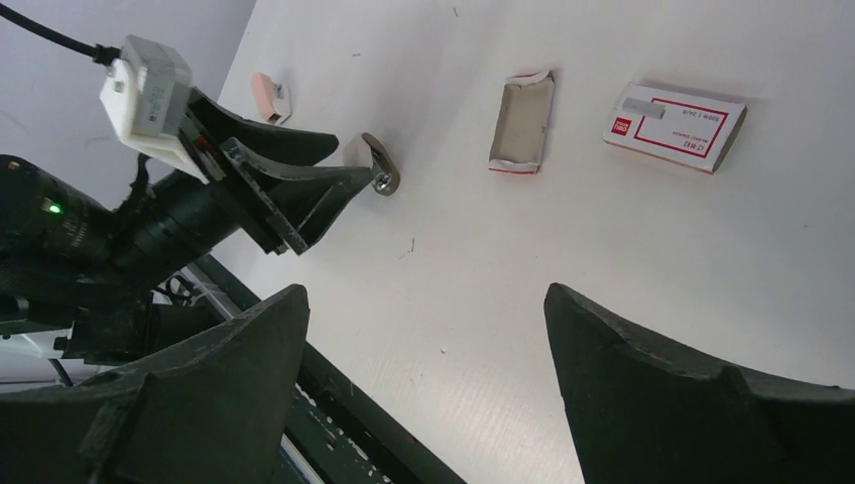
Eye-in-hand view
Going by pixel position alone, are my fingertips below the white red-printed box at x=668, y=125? yes
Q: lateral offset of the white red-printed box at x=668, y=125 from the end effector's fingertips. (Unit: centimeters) right by 14.2
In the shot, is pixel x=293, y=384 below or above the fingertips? below
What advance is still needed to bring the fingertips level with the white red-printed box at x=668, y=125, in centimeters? 13.1
